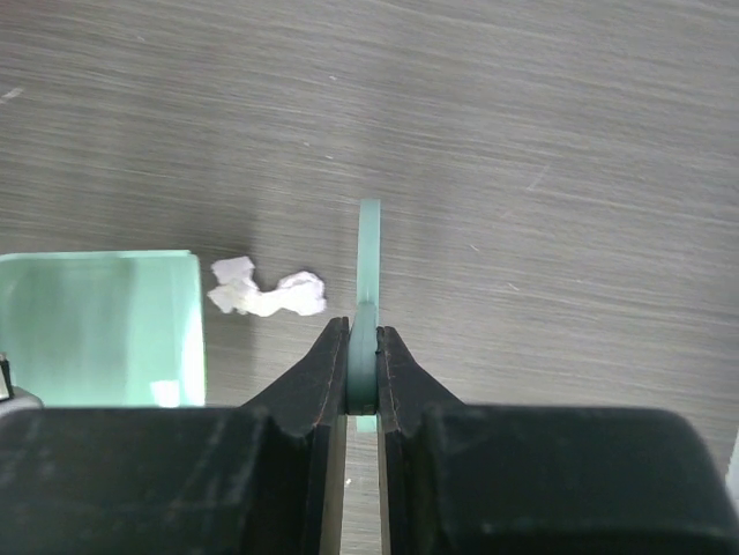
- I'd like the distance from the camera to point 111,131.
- Approximately 35.9 centimetres
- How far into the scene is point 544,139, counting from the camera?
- Approximately 38.1 centimetres
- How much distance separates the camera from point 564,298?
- Approximately 39.4 centimetres
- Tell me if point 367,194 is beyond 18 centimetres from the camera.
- Yes
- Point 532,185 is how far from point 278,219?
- Approximately 21.6 centimetres
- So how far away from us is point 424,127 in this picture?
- Approximately 37.4 centimetres
